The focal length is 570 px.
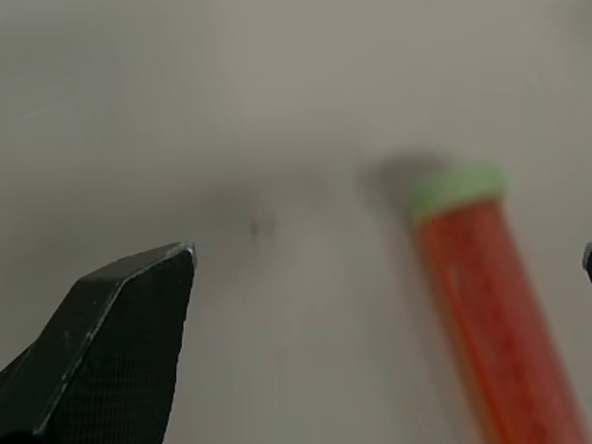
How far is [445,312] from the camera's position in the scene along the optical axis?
191 millimetres

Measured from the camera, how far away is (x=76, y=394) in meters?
0.063

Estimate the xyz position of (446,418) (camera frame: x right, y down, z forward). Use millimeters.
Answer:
(50, 66, 184)

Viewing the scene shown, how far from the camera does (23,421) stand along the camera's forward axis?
59 millimetres

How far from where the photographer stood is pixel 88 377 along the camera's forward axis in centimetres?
6.5

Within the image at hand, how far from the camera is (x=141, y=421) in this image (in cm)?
7.7

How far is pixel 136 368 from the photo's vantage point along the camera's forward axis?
0.076m

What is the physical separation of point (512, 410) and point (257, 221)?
103mm

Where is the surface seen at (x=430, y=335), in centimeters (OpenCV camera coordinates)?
(4.6, 3.9, 19.1)

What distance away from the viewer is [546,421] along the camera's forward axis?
0.166m

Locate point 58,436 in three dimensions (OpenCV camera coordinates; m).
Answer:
(-0.024, 0.022, 0.060)

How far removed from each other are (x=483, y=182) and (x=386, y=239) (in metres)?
0.040

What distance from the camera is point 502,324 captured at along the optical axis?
17.3 cm

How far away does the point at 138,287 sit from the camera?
0.078 m

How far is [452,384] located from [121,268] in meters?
0.139
